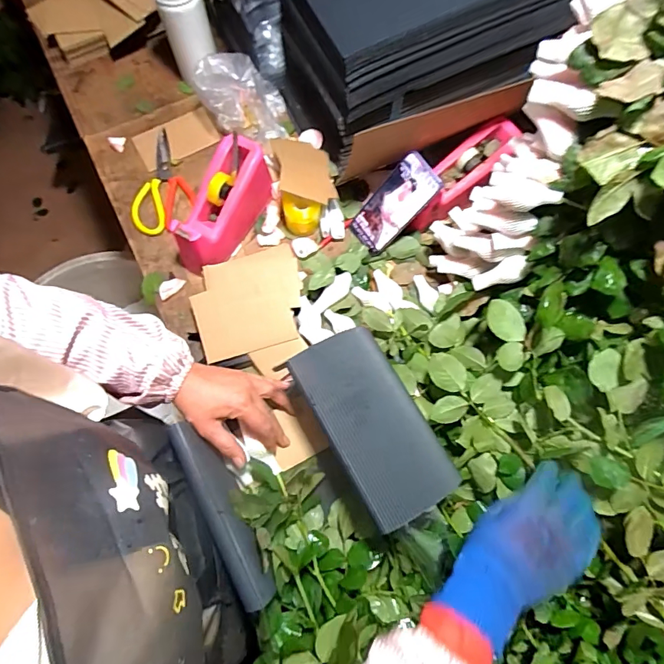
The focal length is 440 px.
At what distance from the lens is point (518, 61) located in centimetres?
69.4

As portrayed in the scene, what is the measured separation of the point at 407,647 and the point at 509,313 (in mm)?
377

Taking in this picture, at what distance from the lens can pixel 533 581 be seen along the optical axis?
41.7 cm

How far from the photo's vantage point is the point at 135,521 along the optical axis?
30.5 cm

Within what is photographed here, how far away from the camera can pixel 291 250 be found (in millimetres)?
712

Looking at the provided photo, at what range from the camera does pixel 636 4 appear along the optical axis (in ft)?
1.267

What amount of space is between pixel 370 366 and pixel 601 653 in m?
0.440

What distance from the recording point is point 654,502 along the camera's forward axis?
487 mm

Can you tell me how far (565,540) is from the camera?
0.424 m

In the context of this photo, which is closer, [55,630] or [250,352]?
[55,630]

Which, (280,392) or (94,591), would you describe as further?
(280,392)

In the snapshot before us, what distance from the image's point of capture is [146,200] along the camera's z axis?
772mm

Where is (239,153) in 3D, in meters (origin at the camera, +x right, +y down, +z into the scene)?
(-0.149, -0.286, 0.702)

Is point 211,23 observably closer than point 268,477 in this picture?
No

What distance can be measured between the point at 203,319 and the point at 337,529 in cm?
36.2

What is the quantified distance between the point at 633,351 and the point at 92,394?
24.40 inches

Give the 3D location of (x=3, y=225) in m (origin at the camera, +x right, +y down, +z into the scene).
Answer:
(-1.253, -0.406, 1.672)

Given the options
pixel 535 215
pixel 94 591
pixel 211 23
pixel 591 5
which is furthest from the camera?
pixel 211 23

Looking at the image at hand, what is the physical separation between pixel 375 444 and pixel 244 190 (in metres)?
0.456

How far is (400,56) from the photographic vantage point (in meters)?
0.588

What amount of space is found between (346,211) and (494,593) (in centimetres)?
57.8

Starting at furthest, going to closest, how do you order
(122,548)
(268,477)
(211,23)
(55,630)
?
(211,23)
(268,477)
(122,548)
(55,630)

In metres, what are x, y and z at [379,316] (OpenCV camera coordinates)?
(0.068, -0.022, 0.632)
